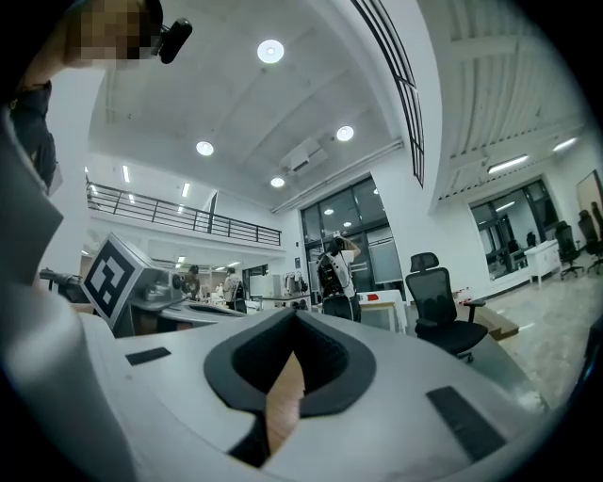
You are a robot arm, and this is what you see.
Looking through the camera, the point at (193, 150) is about 3849mm away.
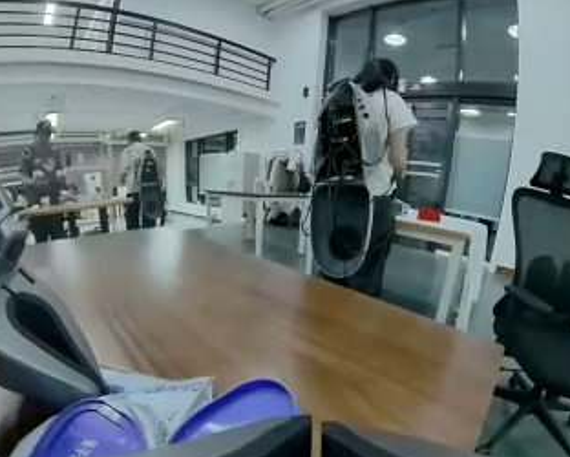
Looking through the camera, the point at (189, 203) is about 6996mm away.
